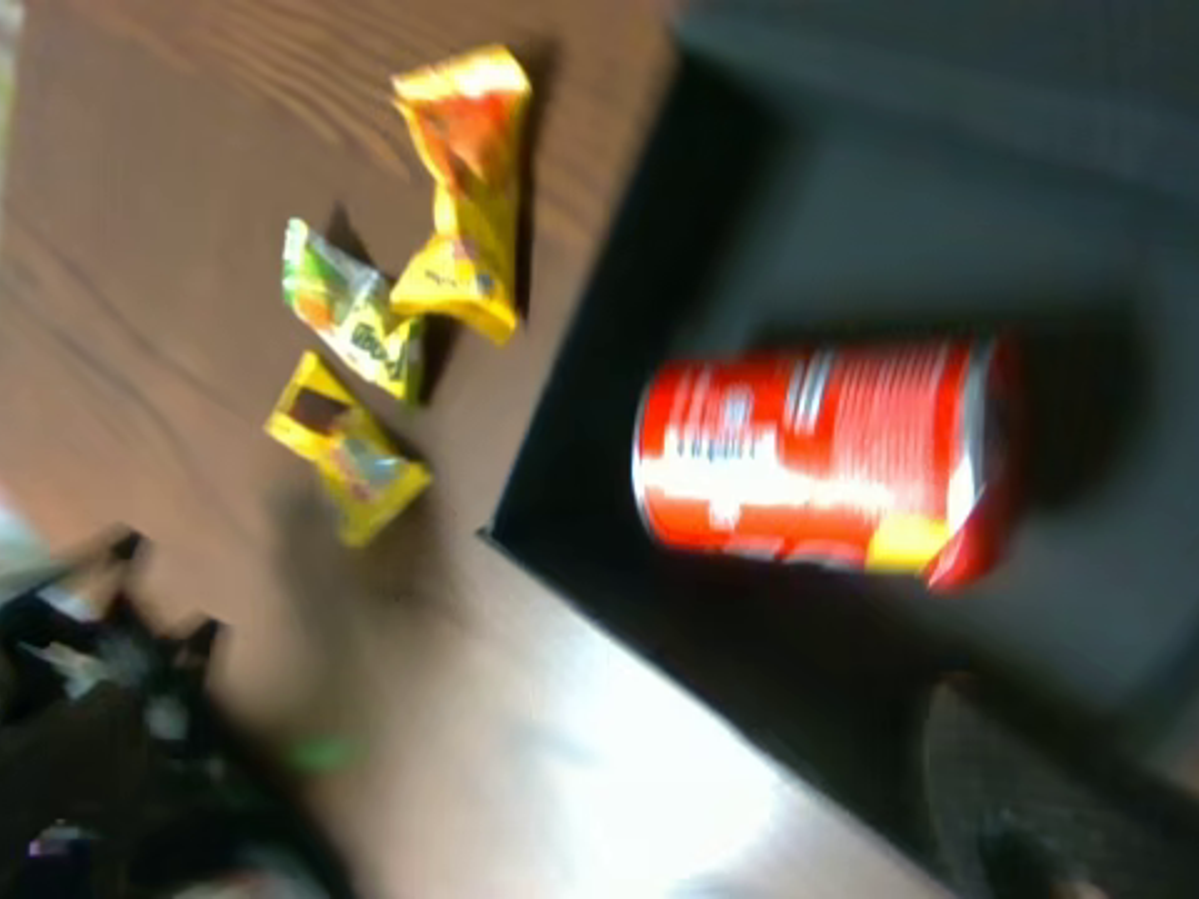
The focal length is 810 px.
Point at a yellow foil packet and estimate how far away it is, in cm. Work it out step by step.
Pixel: (465, 96)
Edges: (447, 312), (464, 55)
Span in pixels = sqrt((464 - 447)^2 + (312 - 55)^2) = 258 px
Real span ≈ 11.6 cm
Depth = focal length * real span / span in pixels = 810 * 11.6 / 258 = 36.4 cm
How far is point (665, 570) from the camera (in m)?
0.329
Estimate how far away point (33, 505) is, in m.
0.741
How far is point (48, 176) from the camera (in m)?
0.680
